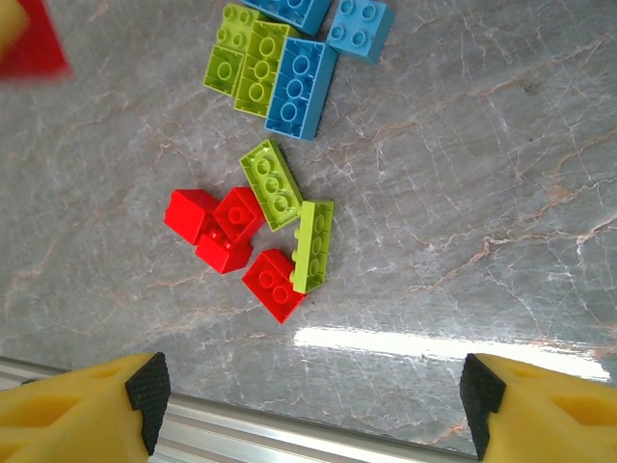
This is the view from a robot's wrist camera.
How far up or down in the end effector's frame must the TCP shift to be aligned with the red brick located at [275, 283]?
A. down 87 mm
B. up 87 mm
A.
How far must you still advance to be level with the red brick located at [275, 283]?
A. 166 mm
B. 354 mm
A.
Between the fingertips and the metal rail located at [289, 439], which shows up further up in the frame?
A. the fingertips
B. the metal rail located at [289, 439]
A.
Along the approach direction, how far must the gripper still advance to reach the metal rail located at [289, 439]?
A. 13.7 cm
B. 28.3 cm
A.
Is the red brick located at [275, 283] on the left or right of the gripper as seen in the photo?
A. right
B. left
B.
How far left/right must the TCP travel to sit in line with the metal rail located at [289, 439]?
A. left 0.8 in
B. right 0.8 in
A.
